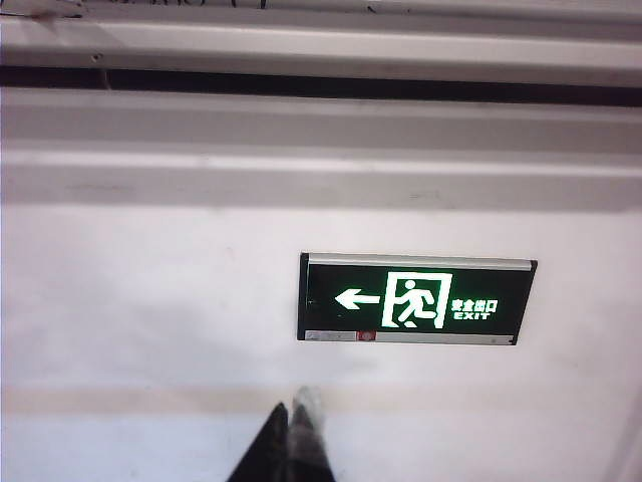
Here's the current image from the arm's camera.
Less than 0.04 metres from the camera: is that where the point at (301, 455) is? no
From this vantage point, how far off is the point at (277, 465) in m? about 0.08 metres
